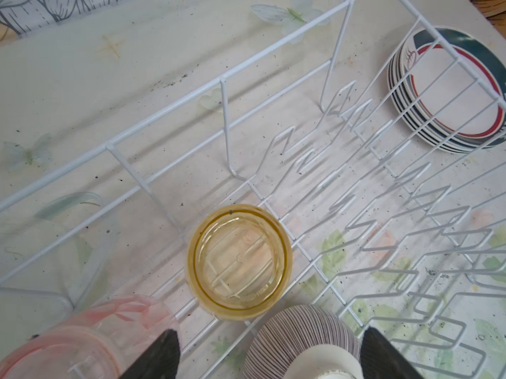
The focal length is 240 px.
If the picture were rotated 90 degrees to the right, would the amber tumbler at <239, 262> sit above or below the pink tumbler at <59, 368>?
Below
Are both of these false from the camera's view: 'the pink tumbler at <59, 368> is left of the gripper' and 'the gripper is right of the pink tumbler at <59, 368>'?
No
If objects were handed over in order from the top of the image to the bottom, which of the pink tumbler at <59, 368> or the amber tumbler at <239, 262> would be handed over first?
The amber tumbler
